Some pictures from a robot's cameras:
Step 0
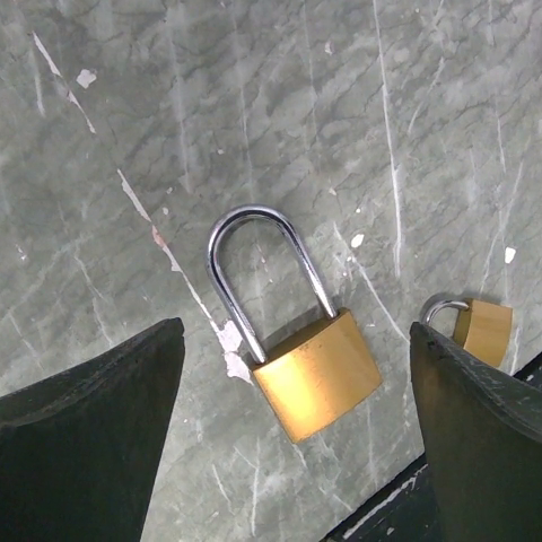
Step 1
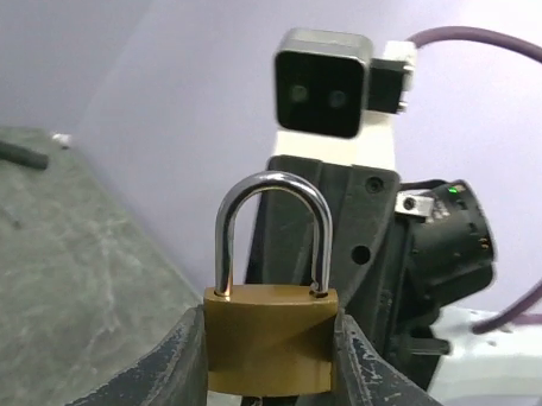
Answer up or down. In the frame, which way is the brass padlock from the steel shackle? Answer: down
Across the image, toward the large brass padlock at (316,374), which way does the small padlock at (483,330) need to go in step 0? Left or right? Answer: left
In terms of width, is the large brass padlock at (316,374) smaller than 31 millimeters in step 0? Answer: no
